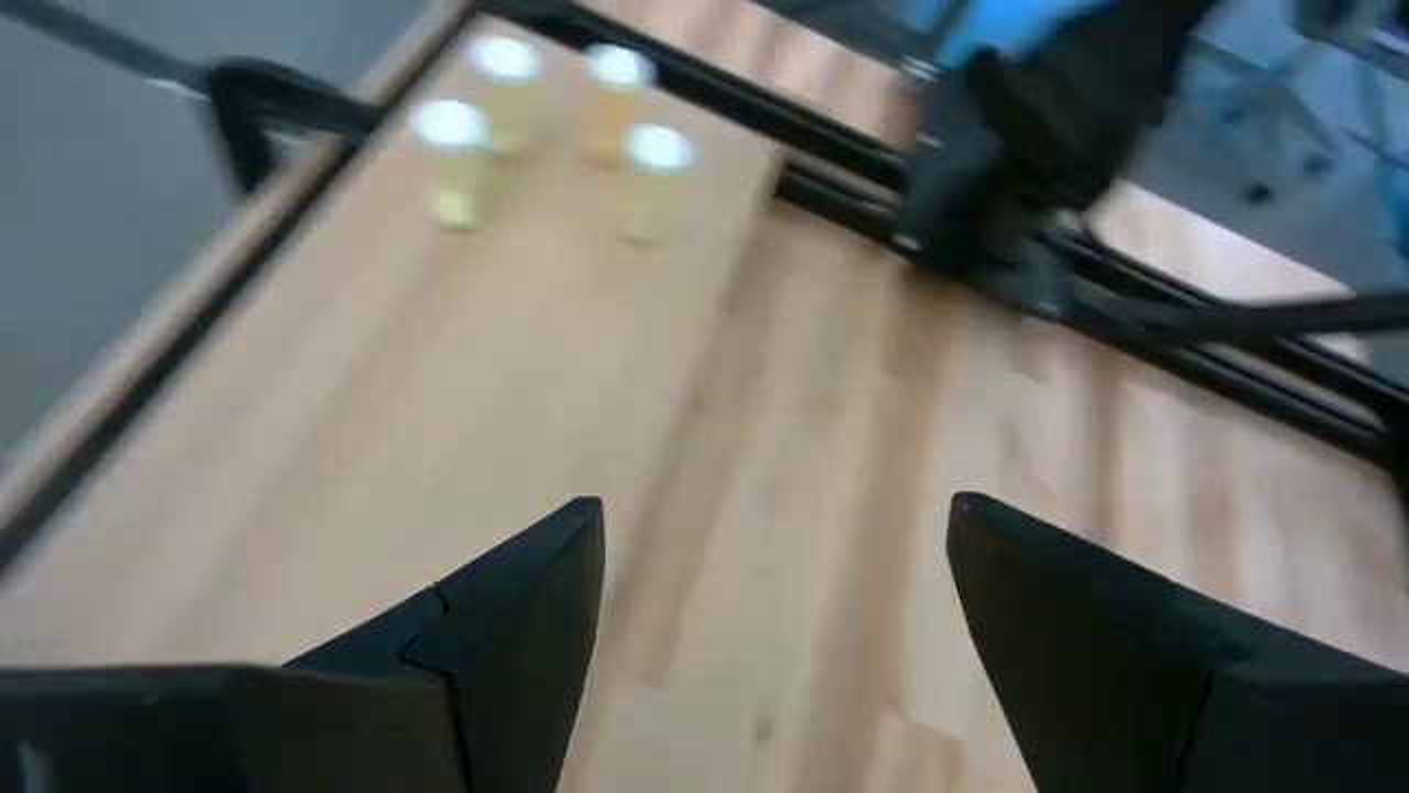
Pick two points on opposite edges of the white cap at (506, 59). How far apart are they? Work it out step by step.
Actual size ≈ 3.2 cm
Endpoints: (470, 59), (540, 59)
Apparent size = 540 - 470 = 70 px
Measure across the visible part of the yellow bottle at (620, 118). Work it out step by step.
Actual size ≈ 6.0 cm
Endpoints: (620, 49), (620, 159)
Apparent size = 159 - 49 = 110 px
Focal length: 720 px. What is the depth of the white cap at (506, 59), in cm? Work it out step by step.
Depth = focal length × actual size / apparent size = 720 × 3.2 / 70 = 32.9 cm
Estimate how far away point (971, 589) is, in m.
0.098
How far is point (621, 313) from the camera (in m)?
0.358
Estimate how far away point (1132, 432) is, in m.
0.478
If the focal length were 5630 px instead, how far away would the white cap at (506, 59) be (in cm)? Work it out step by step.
Depth = focal length × actual size / apparent size = 5630 × 3.2 / 70 = 257.4 cm
